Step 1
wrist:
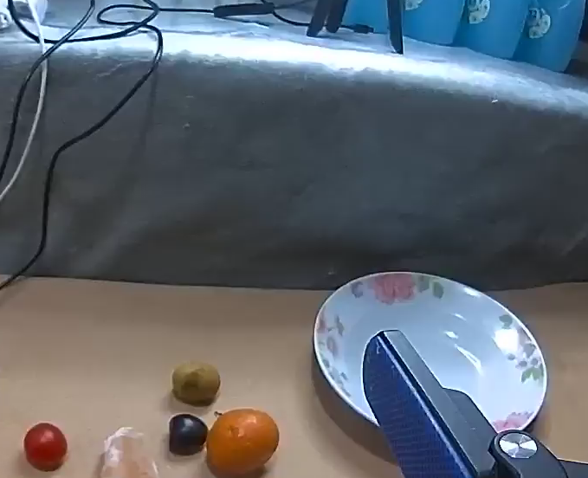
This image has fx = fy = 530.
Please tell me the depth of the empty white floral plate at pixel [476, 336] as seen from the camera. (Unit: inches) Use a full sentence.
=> From where the picture was taken, the empty white floral plate at pixel [476, 336] is about 16.2 inches away.
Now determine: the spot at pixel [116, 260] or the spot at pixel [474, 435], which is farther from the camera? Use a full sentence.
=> Of the two, the spot at pixel [116, 260] and the spot at pixel [474, 435], the farther is the spot at pixel [116, 260].
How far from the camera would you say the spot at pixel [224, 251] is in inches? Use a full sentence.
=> The distance from the camera to the spot at pixel [224, 251] is 16.6 inches.
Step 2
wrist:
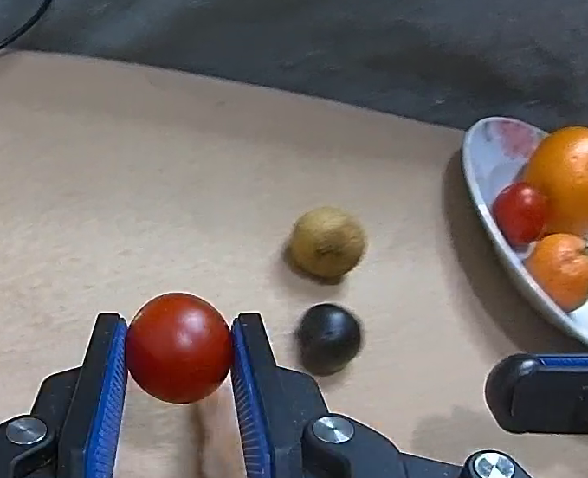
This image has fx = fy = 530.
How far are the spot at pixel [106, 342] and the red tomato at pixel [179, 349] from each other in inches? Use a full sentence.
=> The spot at pixel [106, 342] and the red tomato at pixel [179, 349] sit about 0.7 inches from each other.
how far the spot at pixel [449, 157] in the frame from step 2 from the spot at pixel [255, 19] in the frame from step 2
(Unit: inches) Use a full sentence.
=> The spot at pixel [449, 157] in the frame from step 2 and the spot at pixel [255, 19] in the frame from step 2 sit about 5.8 inches from each other.
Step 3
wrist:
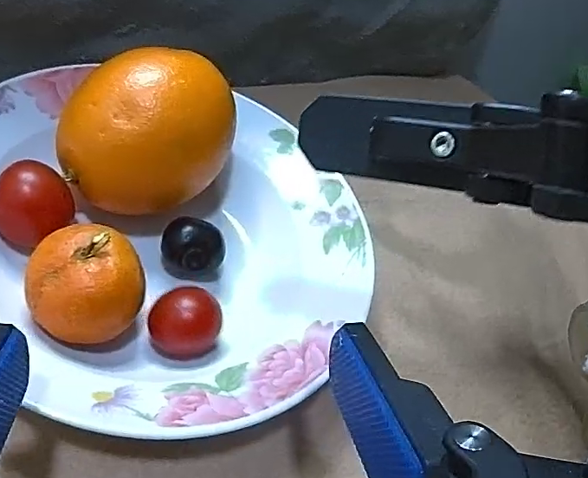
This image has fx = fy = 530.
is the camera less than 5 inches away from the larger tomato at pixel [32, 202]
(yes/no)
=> No.
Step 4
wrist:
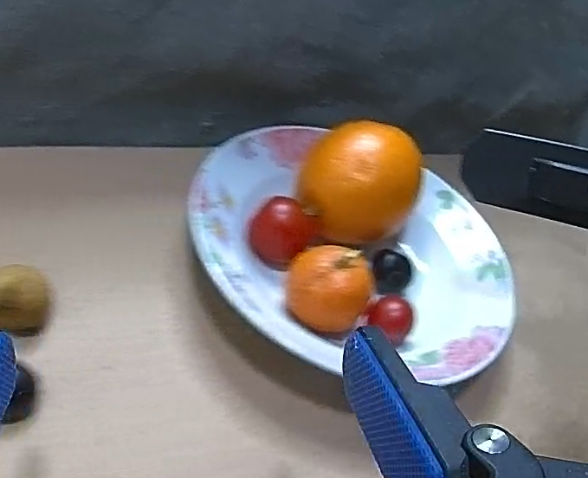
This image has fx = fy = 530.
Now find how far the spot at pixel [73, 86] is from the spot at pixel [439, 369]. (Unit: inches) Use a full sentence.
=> From the spot at pixel [439, 369] to the spot at pixel [73, 86] it is 9.1 inches.
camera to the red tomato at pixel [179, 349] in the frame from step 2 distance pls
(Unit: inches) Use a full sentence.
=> The red tomato at pixel [179, 349] in the frame from step 2 lies at roughly 4.6 inches from the camera.
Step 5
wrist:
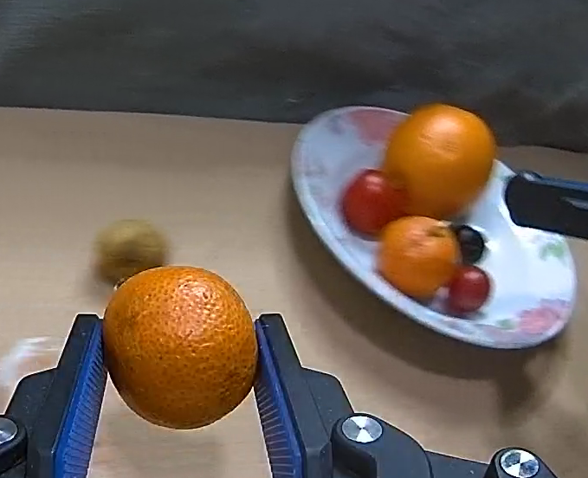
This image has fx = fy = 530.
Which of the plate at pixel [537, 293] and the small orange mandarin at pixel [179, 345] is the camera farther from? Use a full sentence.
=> Of the plate at pixel [537, 293] and the small orange mandarin at pixel [179, 345], the camera is farther from the plate.
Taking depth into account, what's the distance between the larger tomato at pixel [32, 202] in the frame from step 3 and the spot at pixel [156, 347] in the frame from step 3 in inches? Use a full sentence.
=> The distance from the larger tomato at pixel [32, 202] in the frame from step 3 to the spot at pixel [156, 347] in the frame from step 3 is 2.7 inches.
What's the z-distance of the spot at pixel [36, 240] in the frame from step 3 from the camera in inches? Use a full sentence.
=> The range from the camera to the spot at pixel [36, 240] in the frame from step 3 is 6.9 inches.
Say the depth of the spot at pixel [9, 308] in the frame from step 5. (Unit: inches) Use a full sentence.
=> Along the camera's viewing axis, the spot at pixel [9, 308] in the frame from step 5 is 7.2 inches out.
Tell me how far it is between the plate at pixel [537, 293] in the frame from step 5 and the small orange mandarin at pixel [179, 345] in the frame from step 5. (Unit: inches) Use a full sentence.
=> As the crow flies, the plate at pixel [537, 293] in the frame from step 5 to the small orange mandarin at pixel [179, 345] in the frame from step 5 is 9.5 inches.
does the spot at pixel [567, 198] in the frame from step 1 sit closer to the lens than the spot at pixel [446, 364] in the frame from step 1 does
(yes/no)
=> No.
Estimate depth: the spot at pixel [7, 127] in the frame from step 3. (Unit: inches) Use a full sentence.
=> The range from the camera to the spot at pixel [7, 127] in the frame from step 3 is 7.7 inches.
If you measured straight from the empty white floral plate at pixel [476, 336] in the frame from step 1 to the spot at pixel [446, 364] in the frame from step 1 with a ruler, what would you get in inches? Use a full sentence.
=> Measured in 3D, the distance from the empty white floral plate at pixel [476, 336] in the frame from step 1 to the spot at pixel [446, 364] in the frame from step 1 is 1.6 inches.
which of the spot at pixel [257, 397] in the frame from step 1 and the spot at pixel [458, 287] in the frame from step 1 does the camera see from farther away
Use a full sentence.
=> Of the spot at pixel [257, 397] in the frame from step 1 and the spot at pixel [458, 287] in the frame from step 1, the one with the larger depth is the spot at pixel [458, 287] in the frame from step 1.
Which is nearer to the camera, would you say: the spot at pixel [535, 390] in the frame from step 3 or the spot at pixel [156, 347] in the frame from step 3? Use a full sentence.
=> Of the spot at pixel [535, 390] in the frame from step 3 and the spot at pixel [156, 347] in the frame from step 3, the camera is closer to the spot at pixel [156, 347] in the frame from step 3.
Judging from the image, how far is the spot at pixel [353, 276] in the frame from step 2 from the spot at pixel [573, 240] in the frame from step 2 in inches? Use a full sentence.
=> The spot at pixel [353, 276] in the frame from step 2 and the spot at pixel [573, 240] in the frame from step 2 sit about 4.9 inches from each other.
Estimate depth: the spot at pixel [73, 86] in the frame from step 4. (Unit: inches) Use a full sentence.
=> From where the picture was taken, the spot at pixel [73, 86] in the frame from step 4 is about 10.2 inches away.
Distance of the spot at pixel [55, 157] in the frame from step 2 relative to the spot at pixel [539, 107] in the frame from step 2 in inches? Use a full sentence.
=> The spot at pixel [539, 107] in the frame from step 2 and the spot at pixel [55, 157] in the frame from step 2 sit about 12.7 inches from each other.
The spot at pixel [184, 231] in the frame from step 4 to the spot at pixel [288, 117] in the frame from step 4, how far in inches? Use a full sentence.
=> The real-world distance between the spot at pixel [184, 231] in the frame from step 4 and the spot at pixel [288, 117] in the frame from step 4 is approximately 4.5 inches.
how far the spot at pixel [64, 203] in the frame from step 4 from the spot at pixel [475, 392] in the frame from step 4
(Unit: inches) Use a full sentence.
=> Measured point to point, the spot at pixel [64, 203] in the frame from step 4 and the spot at pixel [475, 392] in the frame from step 4 are 9.1 inches apart.
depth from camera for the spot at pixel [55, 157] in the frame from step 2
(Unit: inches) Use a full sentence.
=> The estimated depth of the spot at pixel [55, 157] in the frame from step 2 from the camera is 7.7 inches.
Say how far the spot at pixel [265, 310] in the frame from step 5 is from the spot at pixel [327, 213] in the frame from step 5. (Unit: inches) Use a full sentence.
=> The segment joining the spot at pixel [265, 310] in the frame from step 5 and the spot at pixel [327, 213] in the frame from step 5 has a length of 2.4 inches.
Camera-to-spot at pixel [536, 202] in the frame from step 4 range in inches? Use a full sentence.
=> The spot at pixel [536, 202] in the frame from step 4 has a depth from the camera of 5.0 inches.
